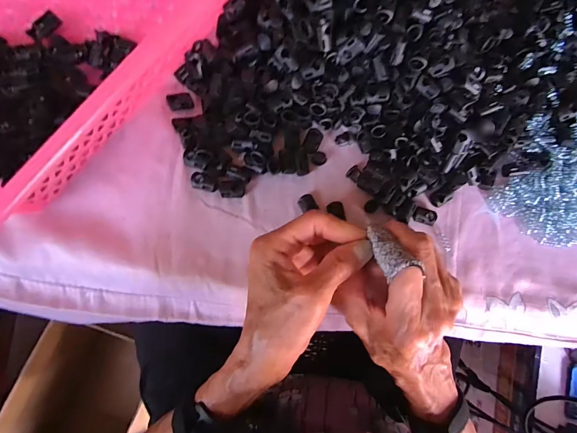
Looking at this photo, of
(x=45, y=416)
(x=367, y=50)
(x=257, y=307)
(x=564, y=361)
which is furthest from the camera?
(x=45, y=416)

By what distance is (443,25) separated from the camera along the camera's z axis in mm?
264

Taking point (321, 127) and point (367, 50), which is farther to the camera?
point (321, 127)

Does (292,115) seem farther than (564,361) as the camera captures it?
No

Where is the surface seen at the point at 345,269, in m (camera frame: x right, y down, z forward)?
(0.039, 0.036, 0.222)

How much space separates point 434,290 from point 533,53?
0.249m

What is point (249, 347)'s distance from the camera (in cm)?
22.1

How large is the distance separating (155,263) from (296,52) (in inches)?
7.88

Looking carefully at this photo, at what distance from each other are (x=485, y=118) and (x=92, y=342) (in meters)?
0.799

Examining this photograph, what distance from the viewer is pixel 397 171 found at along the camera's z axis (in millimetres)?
293

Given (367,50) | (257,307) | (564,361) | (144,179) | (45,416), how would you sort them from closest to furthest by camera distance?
(257,307) → (367,50) → (144,179) → (564,361) → (45,416)

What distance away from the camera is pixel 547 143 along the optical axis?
28.9cm

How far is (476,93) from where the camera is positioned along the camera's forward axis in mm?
270

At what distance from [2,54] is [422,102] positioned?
0.330m

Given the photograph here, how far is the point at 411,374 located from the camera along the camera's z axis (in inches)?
9.70

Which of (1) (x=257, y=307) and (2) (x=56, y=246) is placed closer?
(1) (x=257, y=307)

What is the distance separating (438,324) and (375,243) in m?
0.066

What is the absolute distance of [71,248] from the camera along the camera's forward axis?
0.286m

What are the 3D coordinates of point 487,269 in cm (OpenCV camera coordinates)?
(18.1, 4.8, 28.5)

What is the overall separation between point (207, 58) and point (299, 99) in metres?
0.080

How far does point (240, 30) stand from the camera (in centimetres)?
30.3

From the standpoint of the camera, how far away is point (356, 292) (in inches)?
9.41

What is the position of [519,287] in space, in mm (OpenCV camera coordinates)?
(209, 64, 279)
